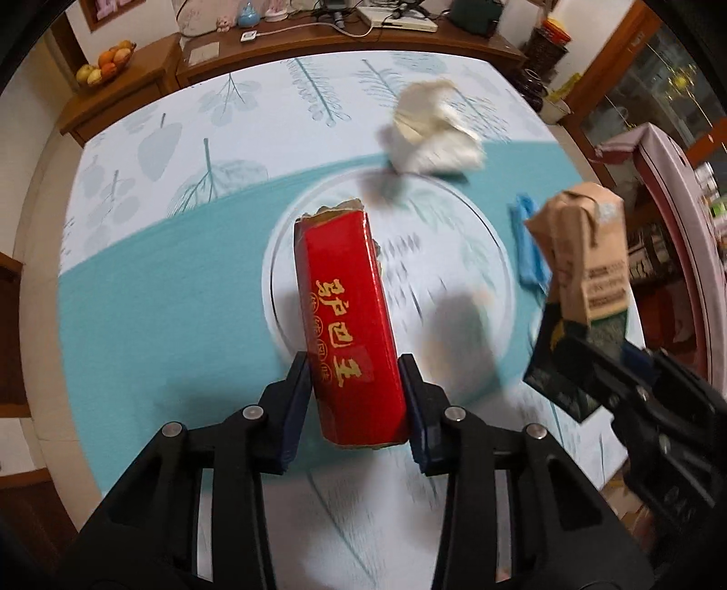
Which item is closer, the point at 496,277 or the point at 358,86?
the point at 496,277

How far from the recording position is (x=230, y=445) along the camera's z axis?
0.061m

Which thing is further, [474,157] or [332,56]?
[332,56]

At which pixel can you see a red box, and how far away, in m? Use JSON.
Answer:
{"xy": [346, 309], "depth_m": 0.101}

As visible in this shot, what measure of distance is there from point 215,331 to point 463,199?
0.803 ft

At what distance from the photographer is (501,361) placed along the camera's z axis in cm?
20.3

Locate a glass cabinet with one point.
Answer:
[659, 91]

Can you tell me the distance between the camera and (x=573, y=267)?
0.094m

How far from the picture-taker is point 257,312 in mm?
196

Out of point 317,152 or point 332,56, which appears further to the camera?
point 332,56

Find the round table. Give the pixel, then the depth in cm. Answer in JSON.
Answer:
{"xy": [159, 282], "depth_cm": 19.2}

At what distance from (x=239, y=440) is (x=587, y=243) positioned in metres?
0.145

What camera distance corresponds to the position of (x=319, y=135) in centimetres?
24.6

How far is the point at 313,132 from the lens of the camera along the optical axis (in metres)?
0.246

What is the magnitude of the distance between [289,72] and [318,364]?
351 mm

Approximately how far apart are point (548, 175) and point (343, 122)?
26.1 cm

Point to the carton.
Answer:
[586,254]

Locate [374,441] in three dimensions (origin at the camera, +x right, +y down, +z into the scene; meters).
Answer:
(0.007, 0.057, 0.089)

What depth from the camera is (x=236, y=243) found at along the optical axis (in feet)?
0.680

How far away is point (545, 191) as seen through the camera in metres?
0.268

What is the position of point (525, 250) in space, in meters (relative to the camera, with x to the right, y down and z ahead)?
(0.155, -0.030, 0.223)
